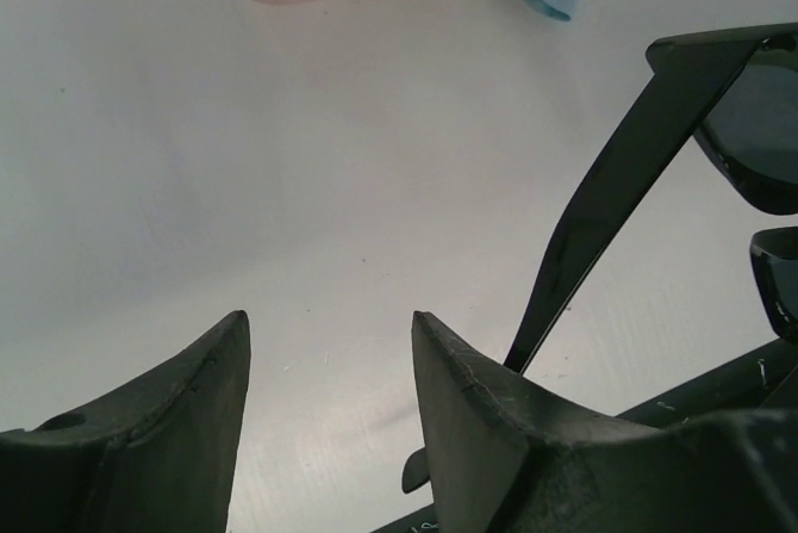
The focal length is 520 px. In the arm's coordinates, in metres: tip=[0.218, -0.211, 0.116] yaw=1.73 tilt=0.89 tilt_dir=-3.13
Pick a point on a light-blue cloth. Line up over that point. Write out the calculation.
Light-blue cloth: at (546, 1)
Going straight down, the gripper lands at: (295, 298)
Gap right in the picture ≈ 0.128 m
Gap up in the picture ≈ 0.151 m
Picture right, in the arm's axes = (cos(yaw), sin(yaw)) = (cos(1.73), sin(1.73)) = (-0.159, 0.987)
Picture up, in the arm's axes = (-sin(yaw), cos(yaw)) = (-0.987, -0.159)
Move = gap right · picture right + gap up · picture up = 0.128 · (-0.159, 0.987) + 0.151 · (-0.987, -0.159) = (-0.169, 0.102) m
Target = tip + move = (0.218, -0.211) + (-0.169, 0.102) = (0.049, -0.109) m
Distance to move = √((-0.169)² + 0.102²) = 0.197 m
Lined up before the move (within 0.02 m)? 0.197 ≥ 0.02, so no
